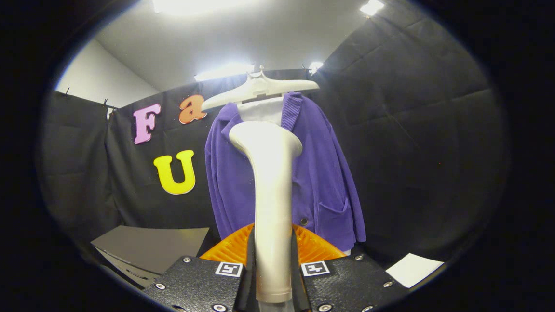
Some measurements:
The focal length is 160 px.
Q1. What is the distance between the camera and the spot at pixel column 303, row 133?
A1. 0.403 metres

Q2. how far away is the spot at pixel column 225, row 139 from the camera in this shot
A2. 0.399 metres

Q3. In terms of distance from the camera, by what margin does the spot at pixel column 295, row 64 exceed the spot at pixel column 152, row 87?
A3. 0.798 metres

